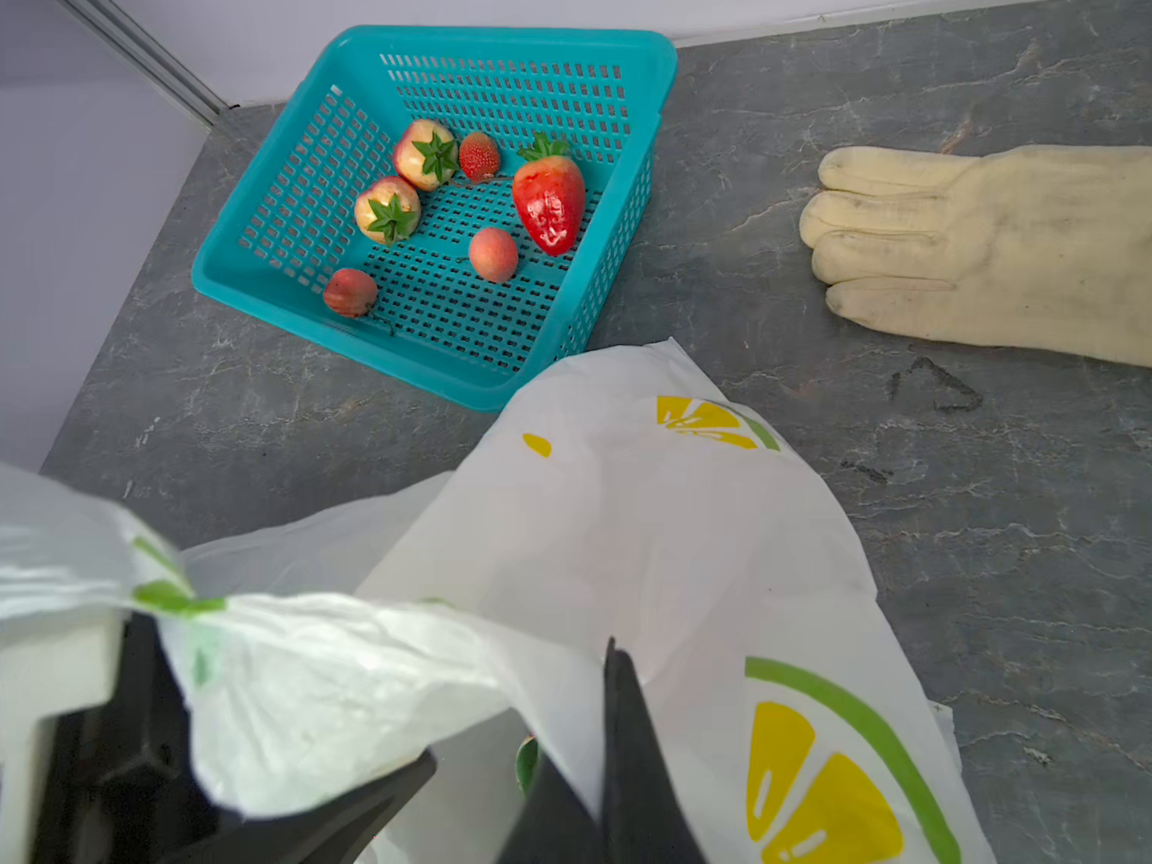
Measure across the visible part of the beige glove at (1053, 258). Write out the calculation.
Real size ≈ 13.1 cm
Edges: (1047, 349), (1061, 145)
Size in the image = √((1061 − 1047)² + (349 − 145)²) = 204 px
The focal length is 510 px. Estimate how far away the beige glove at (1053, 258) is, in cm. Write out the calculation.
Distance from the camera = focal length × real size / size in the image = 510 × 13.1 / 204 = 32.8 cm
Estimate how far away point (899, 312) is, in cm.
32.6
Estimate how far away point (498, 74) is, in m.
0.42
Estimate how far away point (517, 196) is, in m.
0.42
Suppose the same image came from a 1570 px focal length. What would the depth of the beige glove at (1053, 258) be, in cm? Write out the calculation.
Distance from the camera = focal length × real size / size in the image = 1570 × 13.1 / 204 = 100.8 cm
